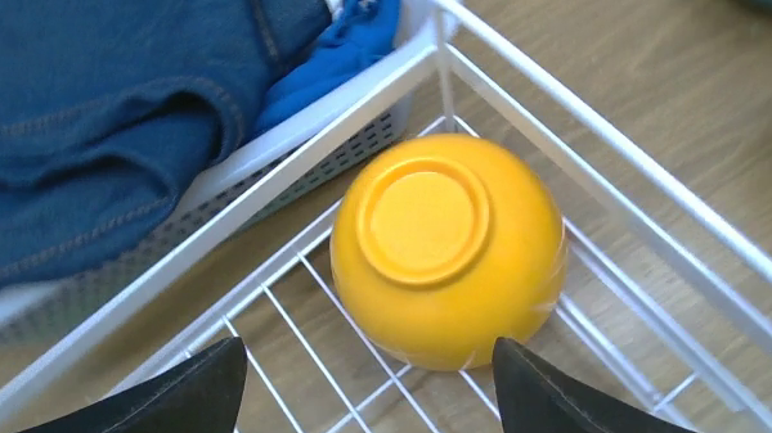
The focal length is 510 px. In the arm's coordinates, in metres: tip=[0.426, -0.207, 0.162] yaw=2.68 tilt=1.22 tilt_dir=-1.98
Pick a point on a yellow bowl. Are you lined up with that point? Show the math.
Yellow bowl: pixel (450, 247)
Going straight down, the gripper lands at: (417, 406)
Gap right in the picture ≈ 0.026 m
Gap up in the picture ≈ 0.045 m
Picture right, in the arm's axes = (cos(yaw), sin(yaw)) = (cos(2.68), sin(2.68)) = (-0.895, 0.445)
Picture up, in the arm's axes = (-sin(yaw), cos(yaw)) = (-0.445, -0.895)
Move = gap right × picture right + gap up × picture up = 0.026 × (-0.895, 0.445) + 0.045 × (-0.445, -0.895) = (-0.043, -0.029) m
Goal = tip + move = (0.426, -0.207) + (-0.043, -0.029) = (0.383, -0.236) m
Distance to move = √((-0.043)² + (-0.029)²) = 0.052 m
Lined up (within 0.02 m)? 0.052 ≥ 0.02, so no
